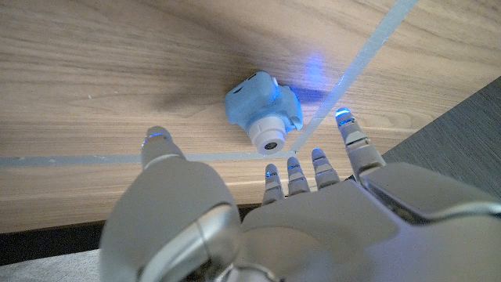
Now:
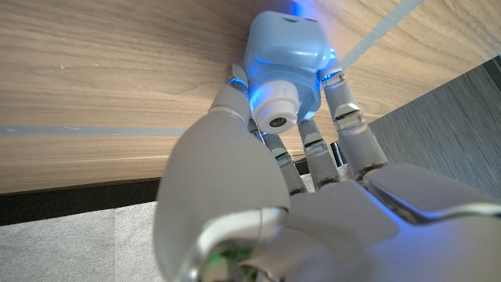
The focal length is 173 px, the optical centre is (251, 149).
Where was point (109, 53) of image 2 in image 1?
[125, 80]
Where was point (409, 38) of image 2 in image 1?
[424, 33]
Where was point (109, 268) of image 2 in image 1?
out of view
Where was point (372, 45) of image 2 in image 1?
[381, 46]
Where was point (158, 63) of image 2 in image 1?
[167, 86]
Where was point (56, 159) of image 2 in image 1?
[88, 190]
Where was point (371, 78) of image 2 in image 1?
[390, 84]
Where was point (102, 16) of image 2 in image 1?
[118, 46]
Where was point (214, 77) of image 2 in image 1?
[220, 96]
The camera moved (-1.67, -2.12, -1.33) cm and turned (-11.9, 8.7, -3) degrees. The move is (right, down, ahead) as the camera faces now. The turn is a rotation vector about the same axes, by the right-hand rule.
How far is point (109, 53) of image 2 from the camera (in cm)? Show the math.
Same point in image 1: (125, 80)
Lens distortion: small, but non-square pixels can throw off triangulation
Depth by eye ≈ 12.4 cm
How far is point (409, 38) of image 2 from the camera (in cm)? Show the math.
Same point in image 1: (424, 33)
Lens distortion: small, but non-square pixels can throw off triangulation
Depth by eye ≈ 16.7 cm
